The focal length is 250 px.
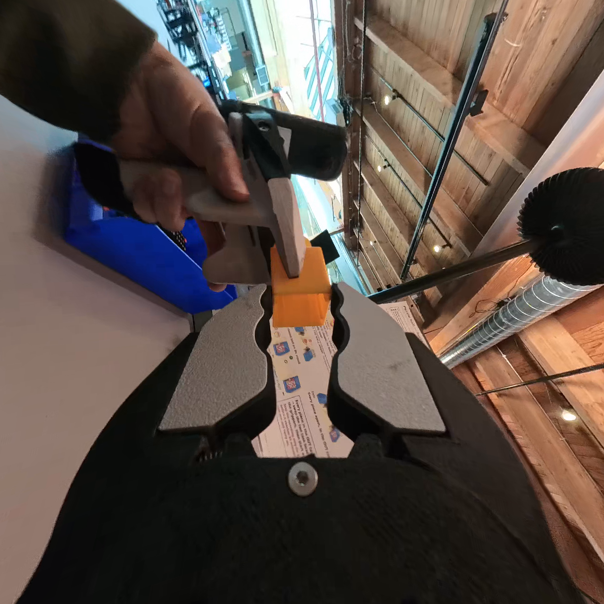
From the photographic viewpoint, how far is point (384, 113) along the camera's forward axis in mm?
4647

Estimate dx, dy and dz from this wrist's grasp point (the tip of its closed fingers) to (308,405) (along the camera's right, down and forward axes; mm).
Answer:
(10, 176, 268)

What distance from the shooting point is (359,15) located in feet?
12.930

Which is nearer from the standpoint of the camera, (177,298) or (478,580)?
(478,580)

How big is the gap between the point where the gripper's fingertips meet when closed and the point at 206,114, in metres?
0.115

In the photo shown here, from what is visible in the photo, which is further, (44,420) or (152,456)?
(44,420)

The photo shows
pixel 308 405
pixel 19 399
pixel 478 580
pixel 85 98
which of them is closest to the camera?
pixel 478 580

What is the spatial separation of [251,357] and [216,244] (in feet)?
0.454

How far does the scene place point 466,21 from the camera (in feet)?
8.482

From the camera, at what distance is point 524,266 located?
230.1cm

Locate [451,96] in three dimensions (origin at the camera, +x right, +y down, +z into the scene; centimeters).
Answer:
(166.4, -229.2, 282.5)

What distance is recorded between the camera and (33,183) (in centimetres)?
28.0

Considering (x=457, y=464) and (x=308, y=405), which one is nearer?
(x=457, y=464)

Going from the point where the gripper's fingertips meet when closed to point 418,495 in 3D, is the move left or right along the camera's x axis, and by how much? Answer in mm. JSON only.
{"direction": "right", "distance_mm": 22}

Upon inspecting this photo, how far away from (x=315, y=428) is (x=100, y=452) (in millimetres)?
384

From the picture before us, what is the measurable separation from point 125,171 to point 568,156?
1948 mm

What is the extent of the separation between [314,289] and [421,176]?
480.5cm

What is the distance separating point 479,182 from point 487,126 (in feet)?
2.568

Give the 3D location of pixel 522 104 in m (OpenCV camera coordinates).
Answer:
(2.044, -1.834, 2.354)

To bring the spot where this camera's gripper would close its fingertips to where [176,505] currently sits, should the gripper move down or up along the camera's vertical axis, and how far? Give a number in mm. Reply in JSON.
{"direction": "down", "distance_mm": 45}

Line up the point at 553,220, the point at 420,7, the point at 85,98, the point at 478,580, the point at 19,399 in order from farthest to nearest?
the point at 420,7 > the point at 553,220 > the point at 19,399 > the point at 85,98 > the point at 478,580

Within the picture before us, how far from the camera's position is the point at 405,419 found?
65 millimetres

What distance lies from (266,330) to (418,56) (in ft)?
15.371

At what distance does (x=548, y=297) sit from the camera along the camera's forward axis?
1.919 meters

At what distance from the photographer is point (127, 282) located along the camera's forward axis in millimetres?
376

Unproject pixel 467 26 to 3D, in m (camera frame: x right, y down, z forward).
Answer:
(1.692, -2.823, 2.594)

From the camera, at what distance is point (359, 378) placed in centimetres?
7.6
